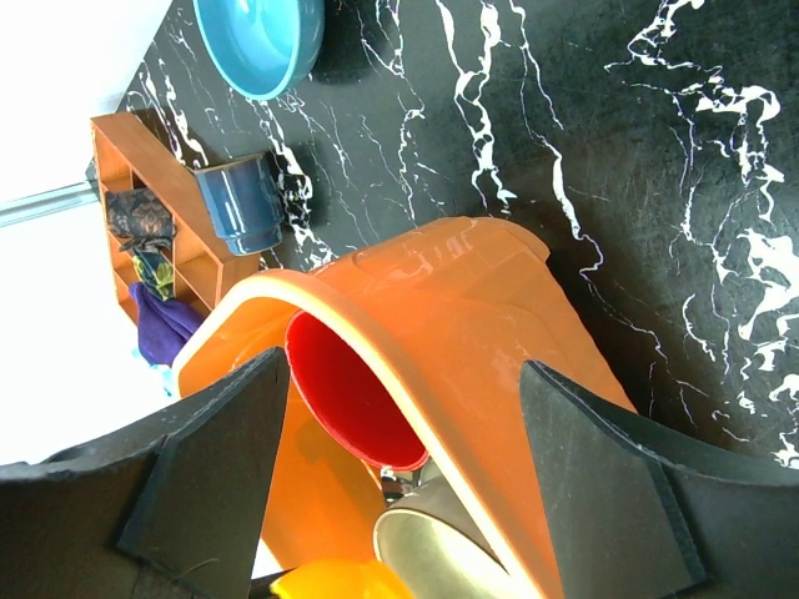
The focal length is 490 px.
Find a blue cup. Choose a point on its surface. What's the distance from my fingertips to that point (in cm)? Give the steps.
Where the fingertips would meet: pixel (398, 368), depth ~ 14.9 cm
Blue cup: pixel (240, 192), depth ~ 41.8 cm
Ahead = object depth - fingertip depth = 41.8 - 14.9 = 26.9 cm
Right of the fingertips ~ -13.9 cm
Down from the fingertips ~ -11.5 cm
Distance = sqrt(ahead**2 + right**2 + down**2) = sqrt(26.9**2 + (-13.9)**2 + (-11.5)**2) = 32.4 cm
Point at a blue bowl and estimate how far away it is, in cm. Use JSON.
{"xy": [262, 43], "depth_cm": 36.9}
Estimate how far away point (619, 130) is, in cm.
24.9
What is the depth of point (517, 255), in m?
0.273
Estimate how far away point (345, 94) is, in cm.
35.8
